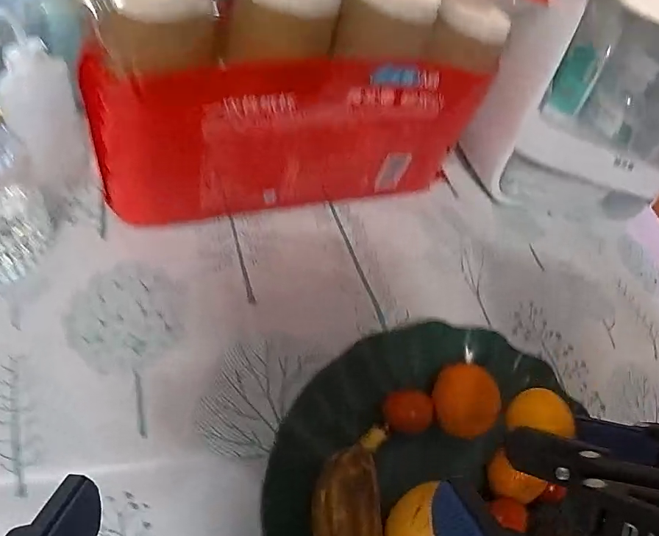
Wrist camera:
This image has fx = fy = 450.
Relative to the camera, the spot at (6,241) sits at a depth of 10.6 in.
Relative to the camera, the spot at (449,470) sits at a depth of 9.8 in.
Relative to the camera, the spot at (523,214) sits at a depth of 16.9 in.
